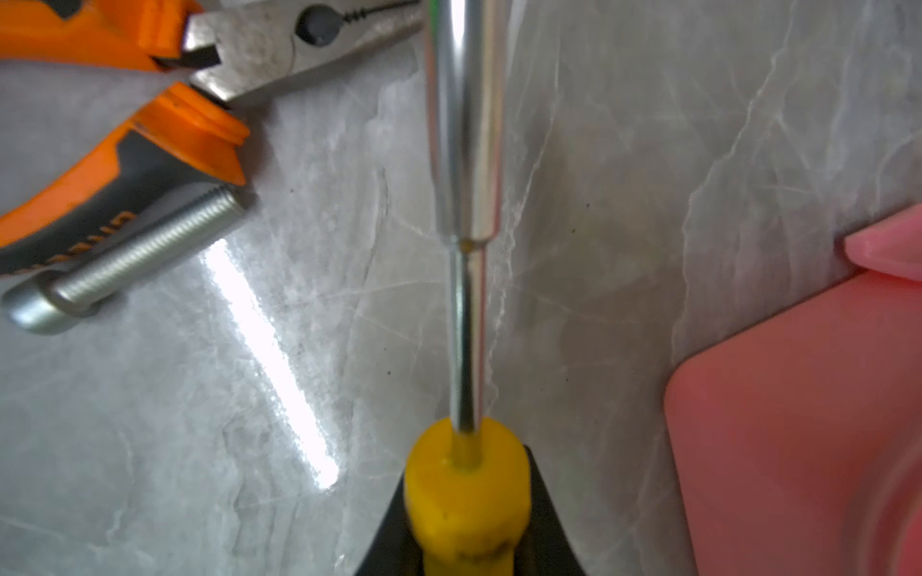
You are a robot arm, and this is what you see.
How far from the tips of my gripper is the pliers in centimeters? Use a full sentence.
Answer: The distance separating the pliers from the fingertips is 11.9cm.
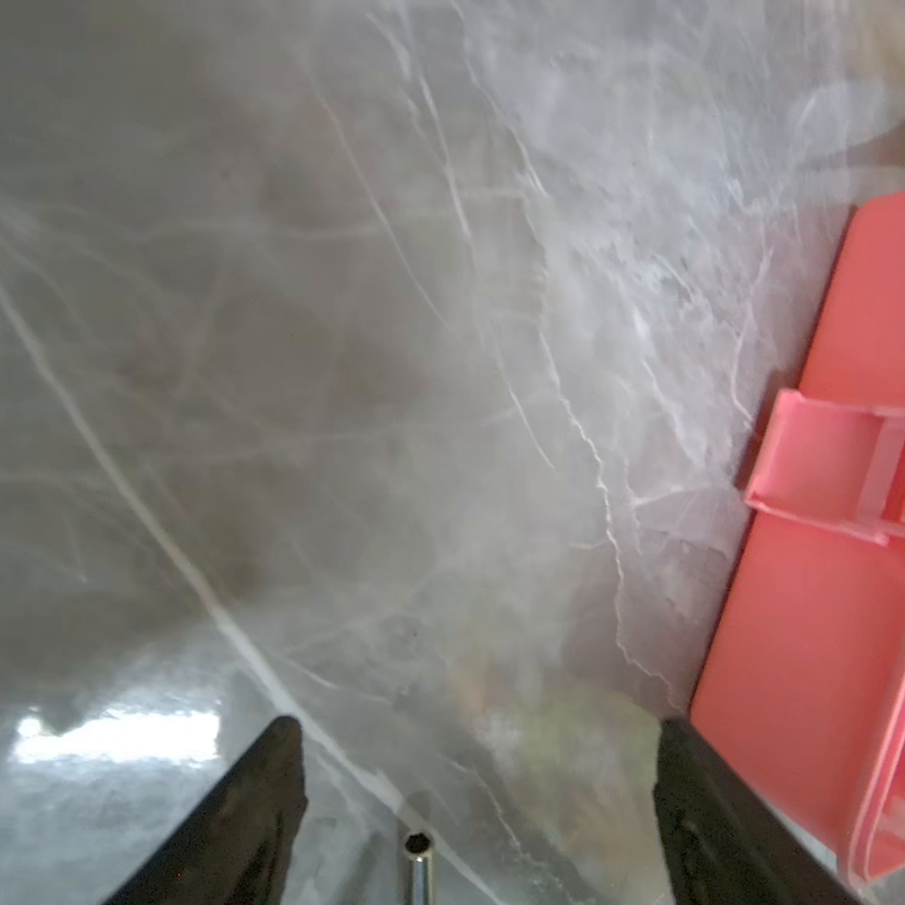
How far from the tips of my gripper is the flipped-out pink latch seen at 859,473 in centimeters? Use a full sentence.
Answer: The distance separating the flipped-out pink latch seen at 859,473 from the fingertips is 18.5cm.
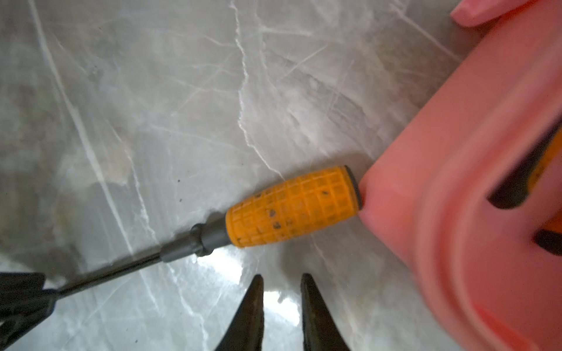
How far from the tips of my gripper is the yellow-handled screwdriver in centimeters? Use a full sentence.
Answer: The distance separating the yellow-handled screwdriver from the fingertips is 4.3cm.
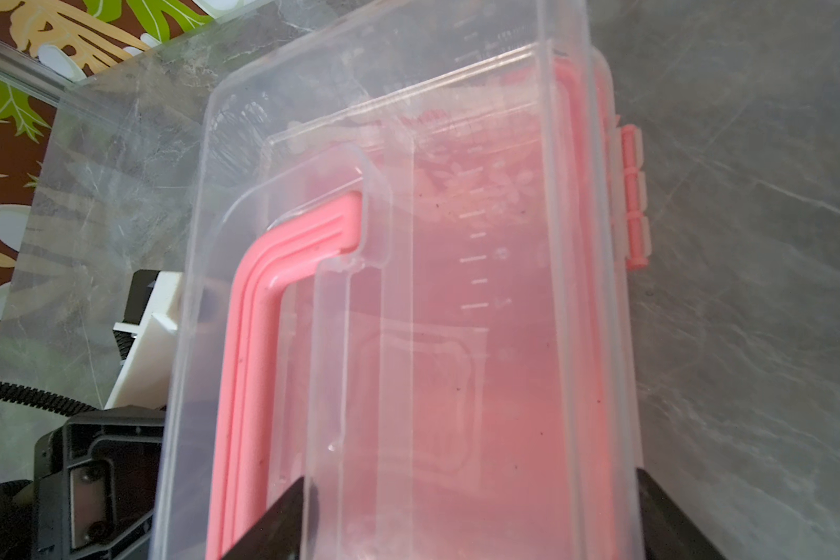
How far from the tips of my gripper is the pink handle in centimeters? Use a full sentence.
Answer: The distance separating the pink handle from the fingertips is 8.2cm.
